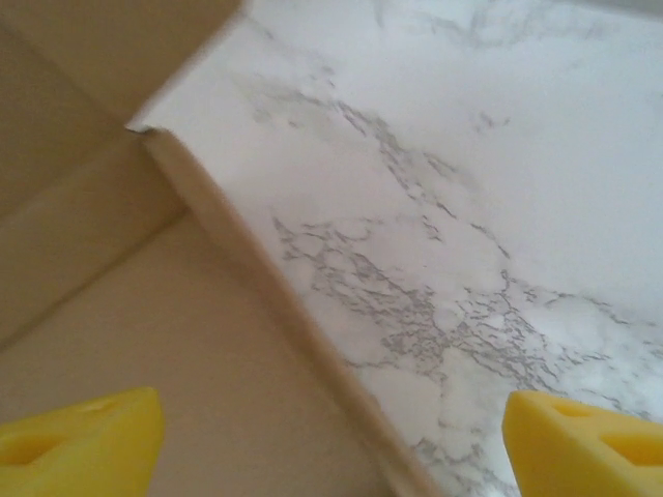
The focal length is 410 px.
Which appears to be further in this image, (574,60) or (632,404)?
(574,60)

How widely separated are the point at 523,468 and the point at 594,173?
0.129 m

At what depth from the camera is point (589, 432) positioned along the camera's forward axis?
2.73 inches

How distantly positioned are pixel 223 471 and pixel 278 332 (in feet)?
0.181

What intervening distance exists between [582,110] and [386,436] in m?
0.154

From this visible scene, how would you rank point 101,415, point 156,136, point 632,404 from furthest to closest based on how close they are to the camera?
point 632,404 > point 156,136 > point 101,415

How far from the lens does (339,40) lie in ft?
0.588

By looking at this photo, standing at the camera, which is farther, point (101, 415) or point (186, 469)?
point (186, 469)

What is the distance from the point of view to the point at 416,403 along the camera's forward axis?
0.153 m

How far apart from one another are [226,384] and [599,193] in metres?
0.166

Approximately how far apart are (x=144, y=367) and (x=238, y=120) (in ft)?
0.357

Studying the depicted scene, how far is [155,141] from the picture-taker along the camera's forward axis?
4.72 inches

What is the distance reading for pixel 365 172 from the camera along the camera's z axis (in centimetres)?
16.9

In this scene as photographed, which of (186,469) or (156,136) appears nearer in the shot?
(156,136)

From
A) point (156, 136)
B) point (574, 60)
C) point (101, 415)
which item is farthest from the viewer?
point (574, 60)

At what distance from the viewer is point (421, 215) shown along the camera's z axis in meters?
0.164

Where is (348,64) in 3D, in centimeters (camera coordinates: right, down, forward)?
(0.8, -8.2, 17.7)

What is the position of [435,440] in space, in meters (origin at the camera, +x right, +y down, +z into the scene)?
(0.039, 0.070, 0.150)

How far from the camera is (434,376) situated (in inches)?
6.06

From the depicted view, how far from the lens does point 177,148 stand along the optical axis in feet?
0.392

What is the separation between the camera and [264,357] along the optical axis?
0.159 metres

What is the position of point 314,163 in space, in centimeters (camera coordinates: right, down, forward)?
(-0.7, -3.7, 17.1)

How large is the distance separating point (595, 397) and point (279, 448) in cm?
11.9
